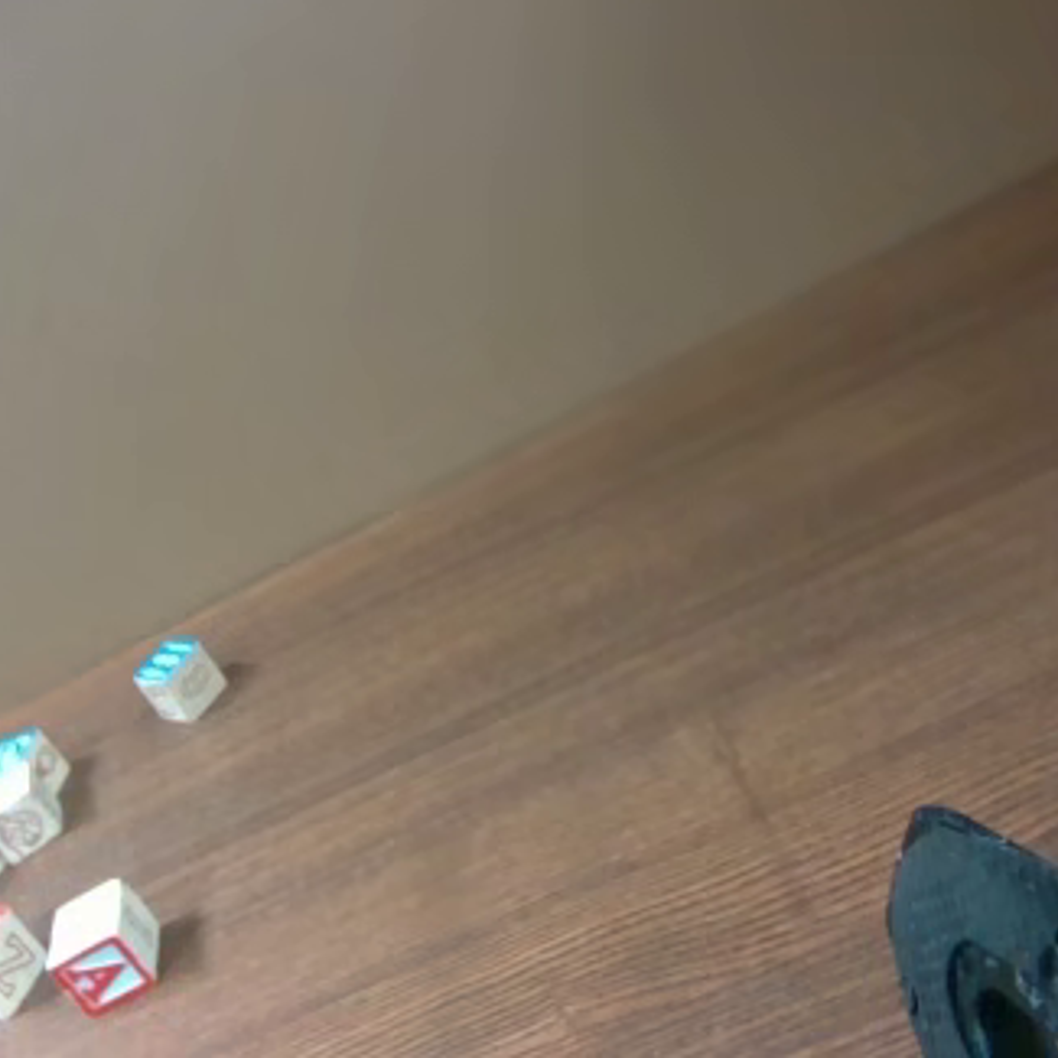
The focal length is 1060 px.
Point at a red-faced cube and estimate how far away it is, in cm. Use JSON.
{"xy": [109, 939], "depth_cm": 37.7}
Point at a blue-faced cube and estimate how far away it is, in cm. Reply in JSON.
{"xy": [180, 682], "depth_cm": 54.0}
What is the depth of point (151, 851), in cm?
46.0
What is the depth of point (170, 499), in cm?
63.4
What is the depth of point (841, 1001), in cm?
26.0
